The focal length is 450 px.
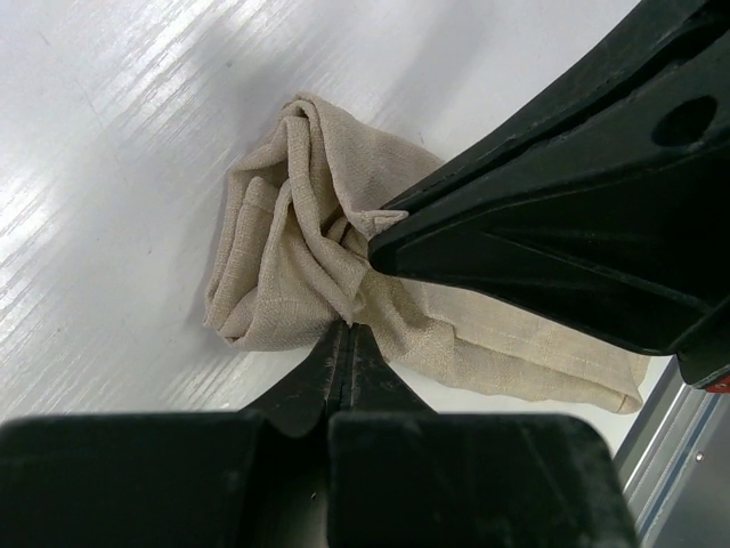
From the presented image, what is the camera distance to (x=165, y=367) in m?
0.157

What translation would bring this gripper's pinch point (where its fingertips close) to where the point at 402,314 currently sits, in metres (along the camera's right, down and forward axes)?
(0.019, -0.003, 0.020)

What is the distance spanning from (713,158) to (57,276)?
0.164 meters

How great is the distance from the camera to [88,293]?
14.1cm

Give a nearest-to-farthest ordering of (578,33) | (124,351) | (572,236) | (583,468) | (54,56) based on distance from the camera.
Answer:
1. (583,468)
2. (572,236)
3. (54,56)
4. (124,351)
5. (578,33)

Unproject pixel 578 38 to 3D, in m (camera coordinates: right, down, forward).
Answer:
(0.110, -0.126, 0.230)

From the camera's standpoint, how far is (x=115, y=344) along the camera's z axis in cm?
14.8

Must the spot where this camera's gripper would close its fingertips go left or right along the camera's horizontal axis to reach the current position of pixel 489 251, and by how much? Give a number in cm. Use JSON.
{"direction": "right", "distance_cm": 3.6}

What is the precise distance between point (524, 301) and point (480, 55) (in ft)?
0.445

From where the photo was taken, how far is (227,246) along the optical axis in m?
0.152

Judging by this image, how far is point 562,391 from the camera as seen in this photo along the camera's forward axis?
24.0 centimetres

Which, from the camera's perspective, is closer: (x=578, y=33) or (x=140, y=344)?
(x=140, y=344)

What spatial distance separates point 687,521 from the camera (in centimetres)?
41.3

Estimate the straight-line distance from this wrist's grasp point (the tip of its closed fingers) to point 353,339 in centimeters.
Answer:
2.7

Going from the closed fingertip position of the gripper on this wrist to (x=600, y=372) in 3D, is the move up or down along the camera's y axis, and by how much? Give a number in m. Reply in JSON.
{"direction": "down", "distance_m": 0.036}

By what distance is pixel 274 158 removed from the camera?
0.482 ft

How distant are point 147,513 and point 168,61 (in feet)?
0.481

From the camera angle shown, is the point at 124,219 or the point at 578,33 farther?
the point at 578,33

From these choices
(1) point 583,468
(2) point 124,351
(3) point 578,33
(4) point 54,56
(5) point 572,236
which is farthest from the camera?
(3) point 578,33

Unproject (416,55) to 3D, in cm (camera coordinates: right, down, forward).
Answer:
(2.0, -9.3, 18.4)

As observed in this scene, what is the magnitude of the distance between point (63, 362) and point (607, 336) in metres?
0.161

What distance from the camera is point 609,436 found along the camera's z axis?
12.62 inches

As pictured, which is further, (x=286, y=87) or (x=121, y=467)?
(x=286, y=87)

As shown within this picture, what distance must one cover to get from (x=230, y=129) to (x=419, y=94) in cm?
8.2

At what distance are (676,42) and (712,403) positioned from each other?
433 mm

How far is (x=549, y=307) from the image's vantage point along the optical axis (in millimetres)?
117

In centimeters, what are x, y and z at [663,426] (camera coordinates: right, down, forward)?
(24.0, 11.9, 36.0)
